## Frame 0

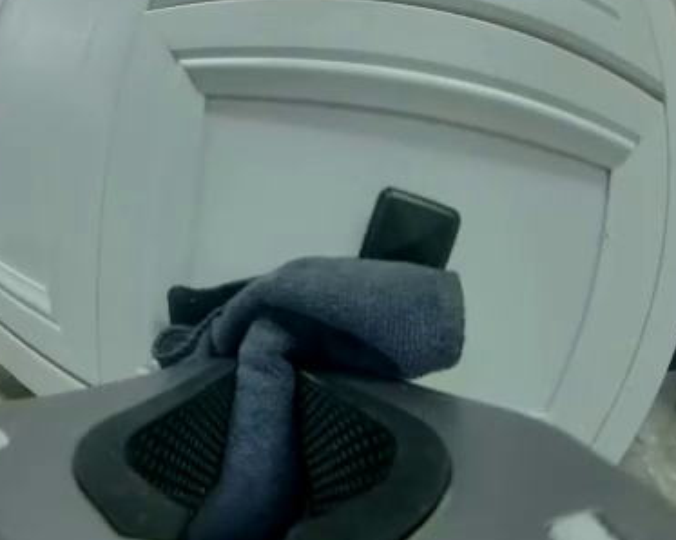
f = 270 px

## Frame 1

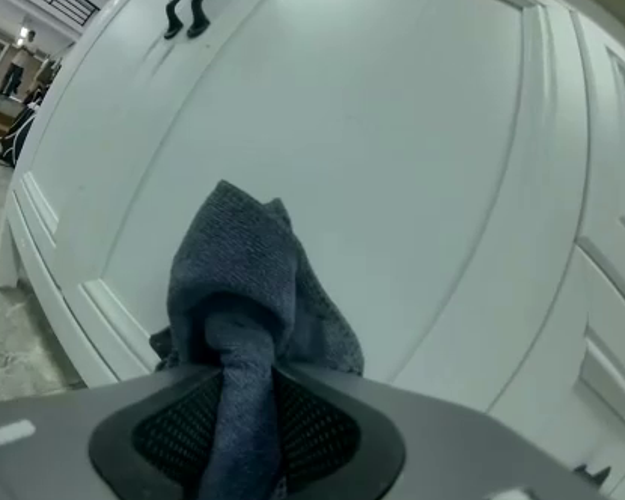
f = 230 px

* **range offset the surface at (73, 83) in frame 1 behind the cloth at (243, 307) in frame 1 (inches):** 2.3
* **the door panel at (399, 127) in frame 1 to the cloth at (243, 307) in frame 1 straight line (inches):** 4.2
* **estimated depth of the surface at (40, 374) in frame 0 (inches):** 4.3
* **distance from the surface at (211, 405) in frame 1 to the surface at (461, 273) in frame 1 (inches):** 4.6
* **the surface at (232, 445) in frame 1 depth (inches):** 3.0
